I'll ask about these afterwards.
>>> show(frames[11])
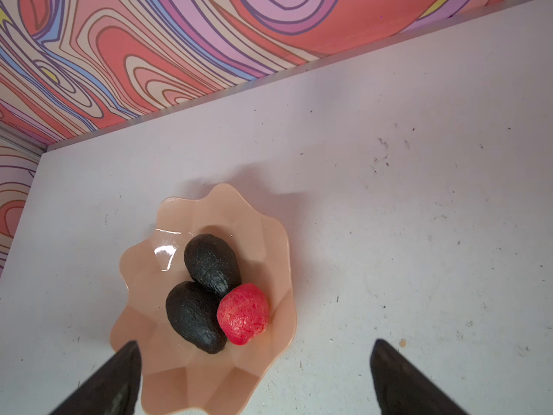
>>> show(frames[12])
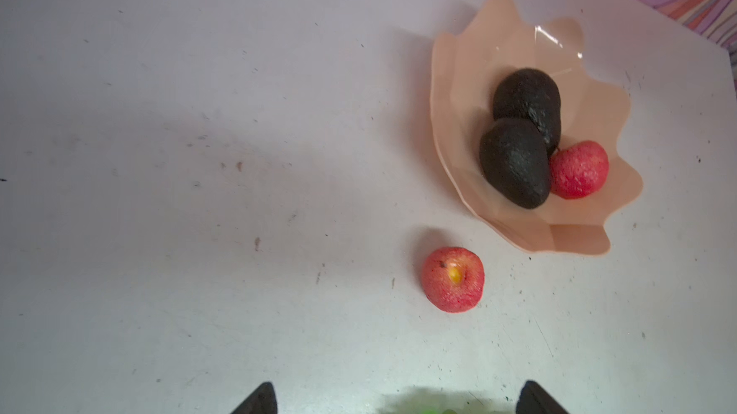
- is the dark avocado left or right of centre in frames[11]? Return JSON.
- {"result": "left"}
